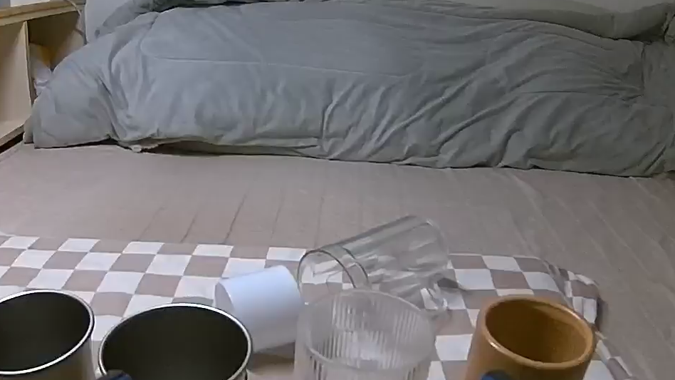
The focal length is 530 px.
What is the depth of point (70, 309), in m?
0.314
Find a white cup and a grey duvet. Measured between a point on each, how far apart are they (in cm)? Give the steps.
White cup: pixel (265, 301), depth: about 41.0 cm
Grey duvet: pixel (344, 72), depth: about 111.9 cm
Gap across the image: about 43.2 cm
Depth gap = 111.9 - 41.0 = 70.9 cm
Straight-line distance = sqrt(gap across the image^2 + depth gap^2) = sqrt(43.2^2 + 70.9^2) = 83.0 cm
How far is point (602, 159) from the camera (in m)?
1.107
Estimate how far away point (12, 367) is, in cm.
30.4
